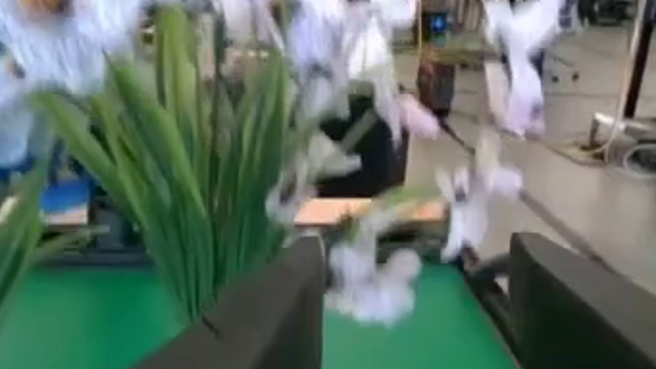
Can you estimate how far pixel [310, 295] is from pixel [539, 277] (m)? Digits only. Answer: 0.034
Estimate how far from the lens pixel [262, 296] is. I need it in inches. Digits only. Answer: 3.1
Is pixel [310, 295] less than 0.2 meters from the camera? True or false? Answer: True.
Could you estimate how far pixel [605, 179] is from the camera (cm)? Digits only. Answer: 340.0
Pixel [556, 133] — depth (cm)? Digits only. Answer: 396.9
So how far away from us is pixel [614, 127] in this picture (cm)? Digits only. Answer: 370.7
